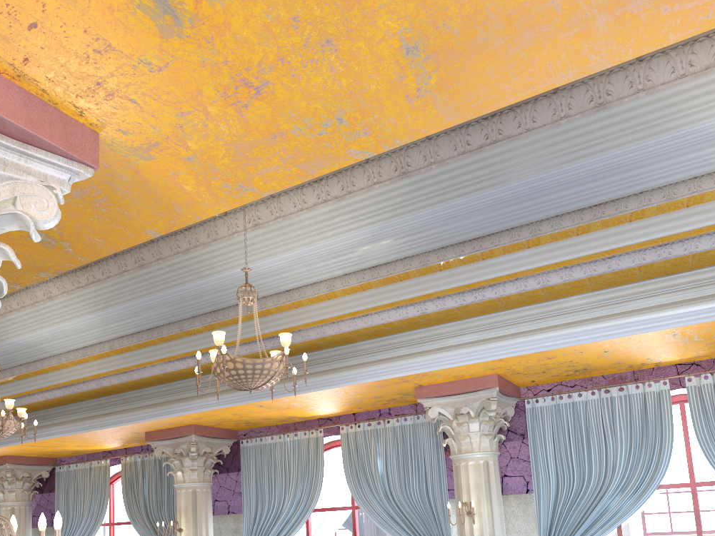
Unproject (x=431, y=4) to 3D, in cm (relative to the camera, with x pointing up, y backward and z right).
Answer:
(78, -216, 23)

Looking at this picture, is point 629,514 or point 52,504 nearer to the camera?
point 629,514

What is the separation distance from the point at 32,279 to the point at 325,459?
665 centimetres

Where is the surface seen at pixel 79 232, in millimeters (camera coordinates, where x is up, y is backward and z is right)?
(173, -3330, -1441)

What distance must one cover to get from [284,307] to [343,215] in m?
1.43

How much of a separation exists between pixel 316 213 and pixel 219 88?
3.96 metres

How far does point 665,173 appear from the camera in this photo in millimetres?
5403

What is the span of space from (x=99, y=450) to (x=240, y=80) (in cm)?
1081

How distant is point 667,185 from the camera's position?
5419 mm

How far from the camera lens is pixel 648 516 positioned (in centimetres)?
712

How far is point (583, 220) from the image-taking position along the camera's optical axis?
5667mm

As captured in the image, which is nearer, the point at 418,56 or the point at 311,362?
the point at 418,56

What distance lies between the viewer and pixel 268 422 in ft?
30.8

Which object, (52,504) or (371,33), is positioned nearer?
(371,33)

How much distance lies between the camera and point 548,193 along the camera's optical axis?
5.75m

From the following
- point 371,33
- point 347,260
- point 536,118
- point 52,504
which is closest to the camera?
point 371,33

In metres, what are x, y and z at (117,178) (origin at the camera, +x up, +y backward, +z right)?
(0.38, -2.91, -1.06)

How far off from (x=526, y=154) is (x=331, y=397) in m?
3.82

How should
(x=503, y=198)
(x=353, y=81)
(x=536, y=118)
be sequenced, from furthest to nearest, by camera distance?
1. (x=503, y=198)
2. (x=536, y=118)
3. (x=353, y=81)

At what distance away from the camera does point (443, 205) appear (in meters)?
5.92

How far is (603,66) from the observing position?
2457mm

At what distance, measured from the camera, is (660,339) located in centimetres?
607

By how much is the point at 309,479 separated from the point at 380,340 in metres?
2.92
